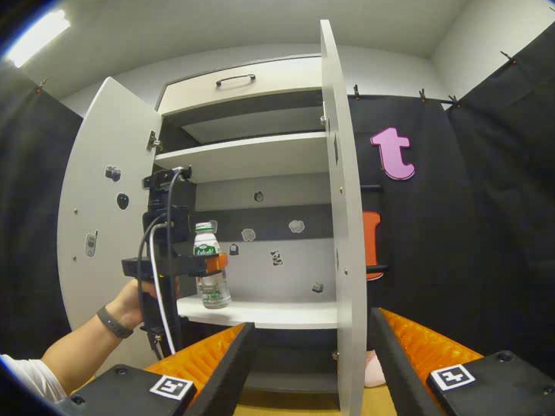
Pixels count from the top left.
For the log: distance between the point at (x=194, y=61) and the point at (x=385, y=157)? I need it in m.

Best guess: 1.883 metres.

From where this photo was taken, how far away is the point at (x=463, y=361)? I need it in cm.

Approximately 6.0 centimetres.

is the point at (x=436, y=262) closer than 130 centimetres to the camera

yes

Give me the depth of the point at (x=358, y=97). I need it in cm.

Around 115.1 centimetres.

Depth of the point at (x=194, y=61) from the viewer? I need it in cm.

Estimated at 171.8 centimetres.

